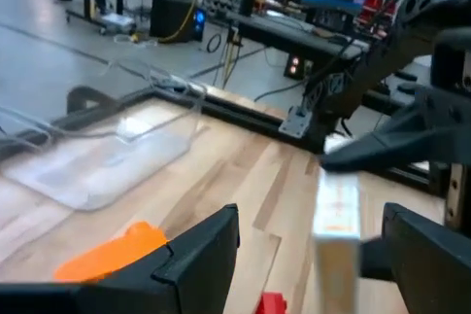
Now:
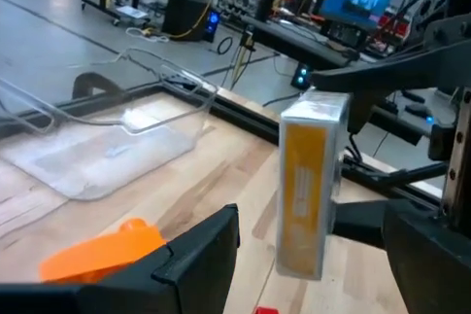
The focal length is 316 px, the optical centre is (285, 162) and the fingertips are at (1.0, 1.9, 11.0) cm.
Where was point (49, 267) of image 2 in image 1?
[62, 275]
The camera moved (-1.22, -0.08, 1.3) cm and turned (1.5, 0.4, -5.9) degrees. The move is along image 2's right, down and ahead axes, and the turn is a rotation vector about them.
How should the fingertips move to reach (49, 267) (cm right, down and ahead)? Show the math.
Same point in image 1: (62, 275)
Lens distortion: small
Corrected for the turn = (62, 275) rotated by (-1.5, -0.4, 5.9) degrees = (46, 261)
Disparity in y = 261 - 267 = -6 px, too small to triangulate
Estimated depth ≈ 23.8 cm
Right of the camera ≈ -18.1 cm
Down from the camera ≈ 8.1 cm
Offset = (right, down, depth) - fingertips = (-18.1, 8.1, 23.8) - (1.0, 1.9, 11.0) = (-19.1, 6.2, 12.8) cm
Between the fingers? no
